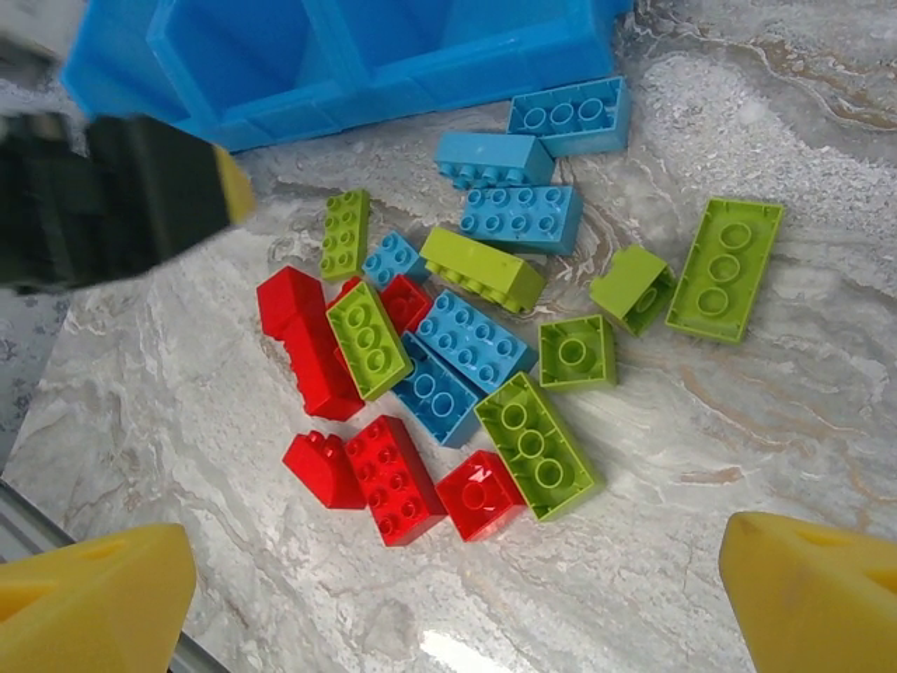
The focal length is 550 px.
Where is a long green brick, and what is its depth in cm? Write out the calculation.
Pixel: (536, 447)
Edges: (496, 392), (571, 501)
Apparent size = √((571 − 496)² + (501 − 392)²) = 132 px
True size ≈ 6.2 cm
Depth = focal length × true size / apparent size = 550 × 6.2 / 132 = 25.8 cm
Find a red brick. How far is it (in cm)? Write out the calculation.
Pixel: (482, 492)
Edges: (461, 464), (498, 529)
Apparent size = √((498 − 461)² + (529 − 464)²) = 75 px
True size ≈ 3.5 cm
Depth = focal length × true size / apparent size = 550 × 3.5 / 75 = 25.7 cm
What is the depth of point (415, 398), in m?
0.303
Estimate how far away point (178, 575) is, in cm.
9.0
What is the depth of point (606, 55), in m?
0.277
